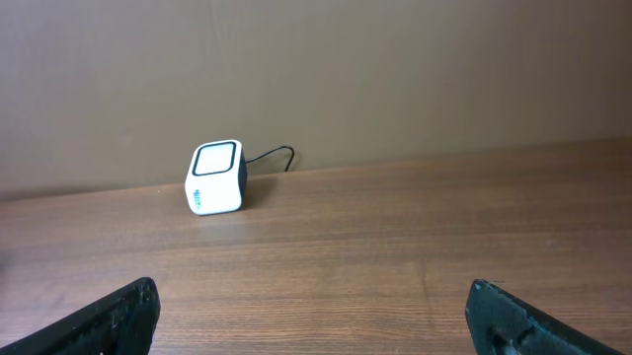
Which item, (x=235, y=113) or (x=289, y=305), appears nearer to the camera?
(x=289, y=305)

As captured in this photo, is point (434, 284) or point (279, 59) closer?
point (434, 284)

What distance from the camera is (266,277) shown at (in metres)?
0.377

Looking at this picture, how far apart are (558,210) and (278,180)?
434 mm

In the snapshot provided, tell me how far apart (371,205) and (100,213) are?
507mm

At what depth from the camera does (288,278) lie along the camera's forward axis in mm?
370

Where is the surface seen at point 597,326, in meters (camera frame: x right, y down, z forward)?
(0.237, 0.126, 0.265)

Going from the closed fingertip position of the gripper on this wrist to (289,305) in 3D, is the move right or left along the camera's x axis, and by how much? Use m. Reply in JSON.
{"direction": "left", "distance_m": 0.024}

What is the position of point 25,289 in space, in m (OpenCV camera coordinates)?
(-0.385, 0.152, 0.425)

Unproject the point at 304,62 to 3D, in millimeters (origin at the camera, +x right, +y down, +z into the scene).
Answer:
(-15, -202, 568)

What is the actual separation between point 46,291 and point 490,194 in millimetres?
621

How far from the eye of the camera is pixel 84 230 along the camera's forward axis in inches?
21.69

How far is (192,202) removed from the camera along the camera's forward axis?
52.3cm

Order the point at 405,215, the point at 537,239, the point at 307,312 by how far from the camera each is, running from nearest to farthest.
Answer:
the point at 307,312 < the point at 537,239 < the point at 405,215

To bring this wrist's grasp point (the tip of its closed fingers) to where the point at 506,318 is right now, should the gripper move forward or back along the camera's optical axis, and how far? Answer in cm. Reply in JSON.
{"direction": "back", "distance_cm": 1.9}

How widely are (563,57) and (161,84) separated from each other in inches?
27.96

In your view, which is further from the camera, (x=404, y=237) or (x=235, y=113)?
(x=235, y=113)

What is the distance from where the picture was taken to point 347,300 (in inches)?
12.96

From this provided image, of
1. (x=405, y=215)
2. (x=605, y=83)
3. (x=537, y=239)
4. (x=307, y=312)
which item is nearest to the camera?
(x=307, y=312)

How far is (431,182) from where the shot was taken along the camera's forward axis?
0.524 m

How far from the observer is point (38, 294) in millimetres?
410

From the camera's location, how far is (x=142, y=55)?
0.588m

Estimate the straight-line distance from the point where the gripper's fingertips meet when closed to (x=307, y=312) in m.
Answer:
0.251

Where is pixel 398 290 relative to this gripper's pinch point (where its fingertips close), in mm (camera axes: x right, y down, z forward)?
(89, 84, 237)

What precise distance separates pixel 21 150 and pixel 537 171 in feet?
3.358

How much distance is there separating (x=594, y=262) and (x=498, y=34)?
1.237 ft

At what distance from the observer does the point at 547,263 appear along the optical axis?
1.092ft
